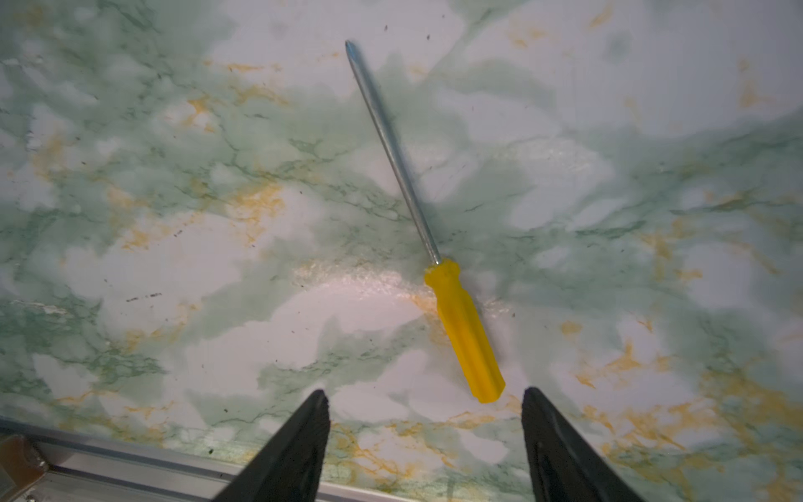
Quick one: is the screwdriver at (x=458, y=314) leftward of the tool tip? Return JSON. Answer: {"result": false}
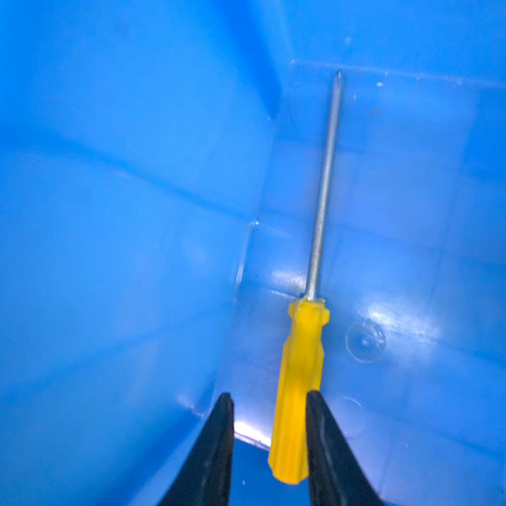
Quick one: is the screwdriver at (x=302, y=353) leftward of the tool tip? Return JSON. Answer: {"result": false}
